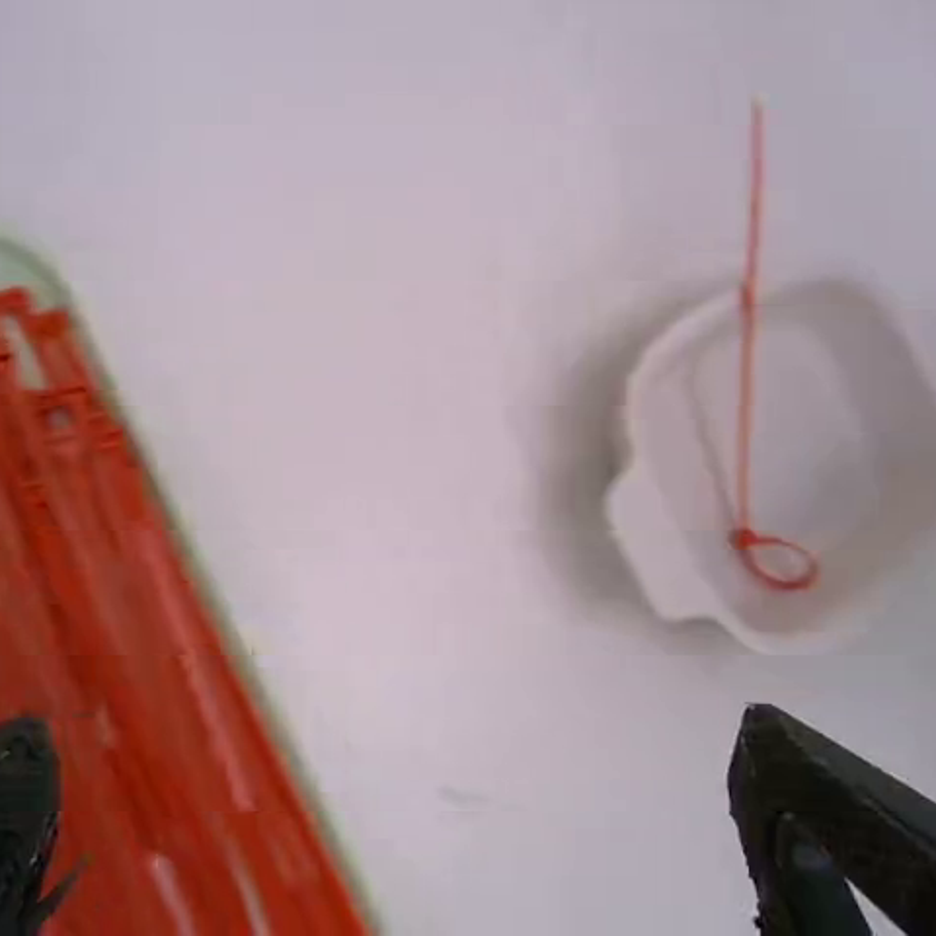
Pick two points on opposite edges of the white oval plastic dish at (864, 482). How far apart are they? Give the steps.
Real span: about 15.1 cm
Opposite edges: (709, 303), (852, 634)
Apparent span = sqrt((852 - 709)^2 + (634 - 303)^2) = 361 px
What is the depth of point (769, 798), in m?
0.086
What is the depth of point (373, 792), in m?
0.265
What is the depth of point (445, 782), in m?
0.276
